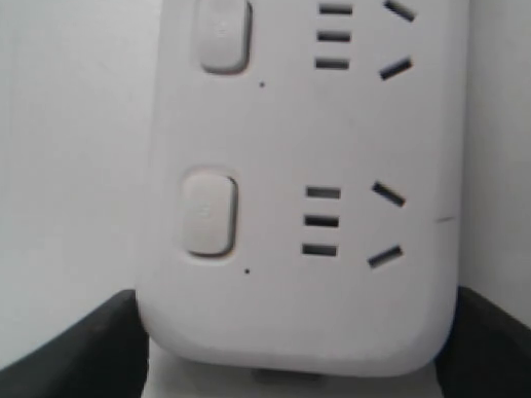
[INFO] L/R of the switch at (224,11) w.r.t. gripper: left
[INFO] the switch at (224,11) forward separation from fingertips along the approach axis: 2.6 centimeters
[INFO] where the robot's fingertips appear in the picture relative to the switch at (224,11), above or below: below
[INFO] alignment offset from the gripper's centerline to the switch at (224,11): 1.7 centimeters to the left, then 7.4 centimeters up
